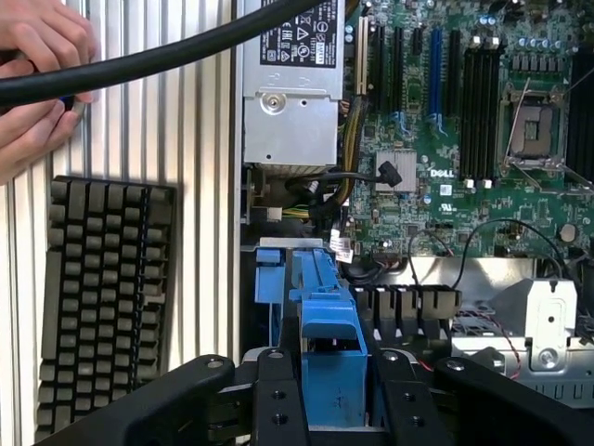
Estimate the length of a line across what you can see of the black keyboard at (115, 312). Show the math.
Physical size ≈ 12.3 cm
Edges: (44, 308), (165, 315)
Size in pixels = √((165 - 44)² + (315 - 308)²) = 121 px
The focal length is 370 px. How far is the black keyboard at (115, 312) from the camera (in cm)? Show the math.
Depth = focal length · physical size / size in pixels = 370 · 12.3 / 121 = 37.6 cm
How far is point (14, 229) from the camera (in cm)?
40.4
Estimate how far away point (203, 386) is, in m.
0.093
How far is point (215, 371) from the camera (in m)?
0.098
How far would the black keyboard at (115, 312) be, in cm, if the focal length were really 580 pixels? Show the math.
Depth = focal length · physical size / size in pixels = 580 · 12.3 / 121 = 59.0 cm
